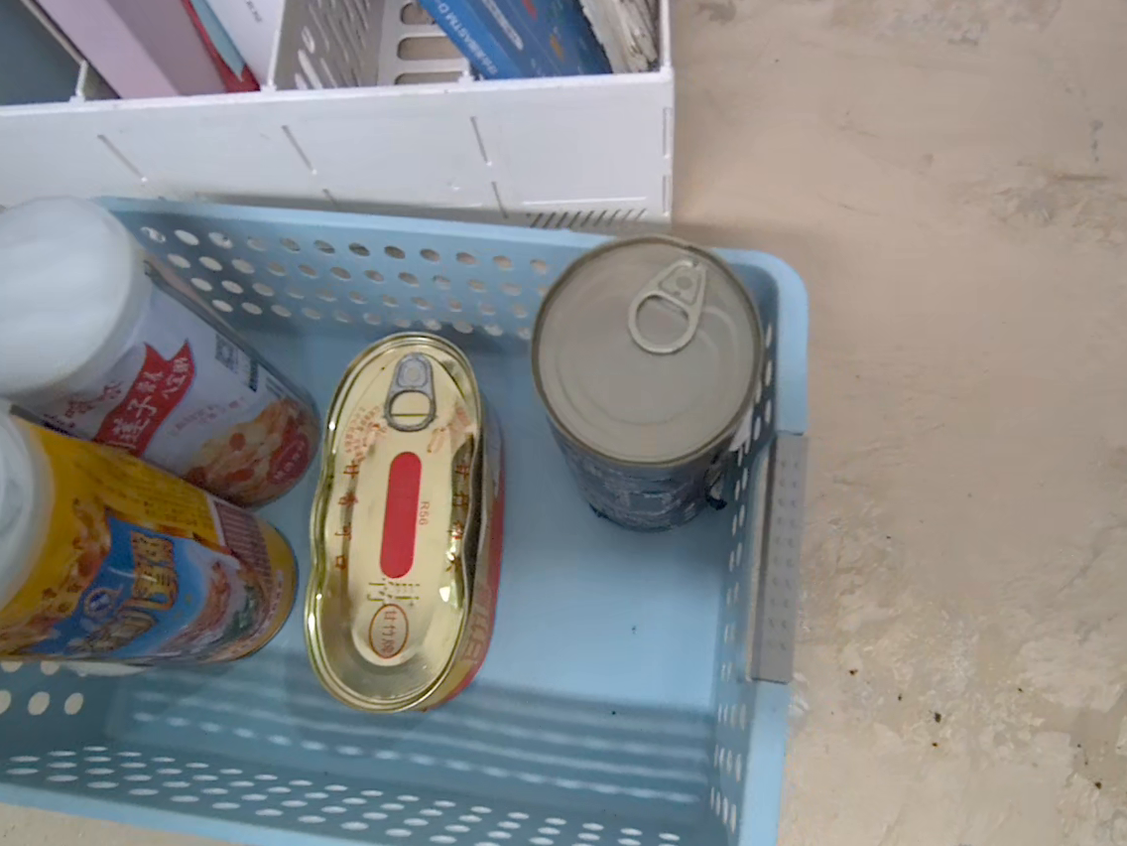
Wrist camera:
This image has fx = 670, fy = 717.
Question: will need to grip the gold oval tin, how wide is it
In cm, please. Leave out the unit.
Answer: 7.7

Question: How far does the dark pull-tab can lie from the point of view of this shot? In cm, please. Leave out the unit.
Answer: 21.5

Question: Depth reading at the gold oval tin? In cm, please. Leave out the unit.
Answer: 27.5

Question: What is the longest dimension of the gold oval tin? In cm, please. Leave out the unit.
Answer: 14.8

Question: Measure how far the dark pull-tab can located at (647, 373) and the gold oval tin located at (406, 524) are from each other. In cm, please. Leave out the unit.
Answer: 12.3

